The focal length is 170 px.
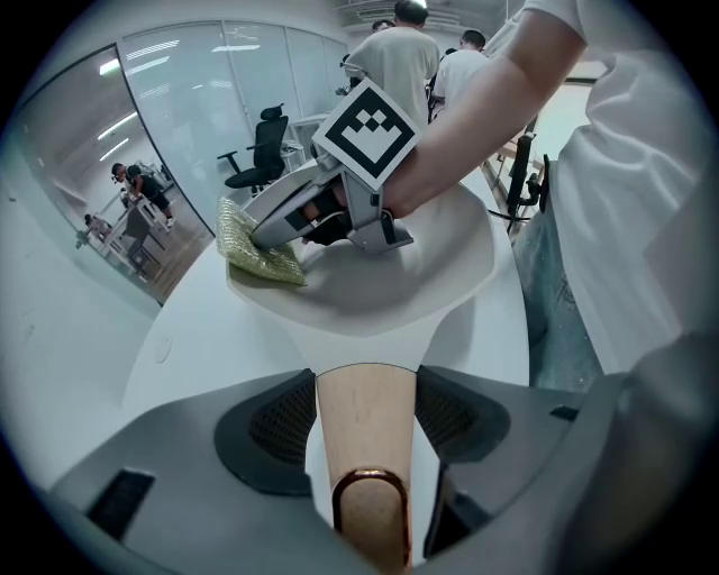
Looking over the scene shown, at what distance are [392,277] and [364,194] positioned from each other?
11.3cm

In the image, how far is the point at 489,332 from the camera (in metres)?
0.181

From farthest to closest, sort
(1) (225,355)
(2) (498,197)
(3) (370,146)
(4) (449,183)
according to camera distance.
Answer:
1. (2) (498,197)
2. (1) (225,355)
3. (4) (449,183)
4. (3) (370,146)

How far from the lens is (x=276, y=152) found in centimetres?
140.3

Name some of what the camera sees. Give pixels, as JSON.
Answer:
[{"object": "wooden handle", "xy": [363, 386]}]

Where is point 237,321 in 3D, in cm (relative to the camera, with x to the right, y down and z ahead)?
(-18.0, 5.4, 21.5)

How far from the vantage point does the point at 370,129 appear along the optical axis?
10.3 cm

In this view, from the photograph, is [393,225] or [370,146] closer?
[370,146]

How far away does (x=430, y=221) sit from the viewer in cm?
24.2

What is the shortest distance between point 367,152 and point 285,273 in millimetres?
150

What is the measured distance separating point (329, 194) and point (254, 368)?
0.221m

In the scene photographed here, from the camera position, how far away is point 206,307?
22.9cm

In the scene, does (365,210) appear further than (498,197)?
No

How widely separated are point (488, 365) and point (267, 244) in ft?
0.954

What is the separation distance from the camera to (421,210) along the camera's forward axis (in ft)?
0.838

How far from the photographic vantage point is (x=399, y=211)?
7.06 inches

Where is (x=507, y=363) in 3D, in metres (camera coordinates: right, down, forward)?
(0.180, 0.096, 0.158)

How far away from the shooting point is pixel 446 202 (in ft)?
0.707
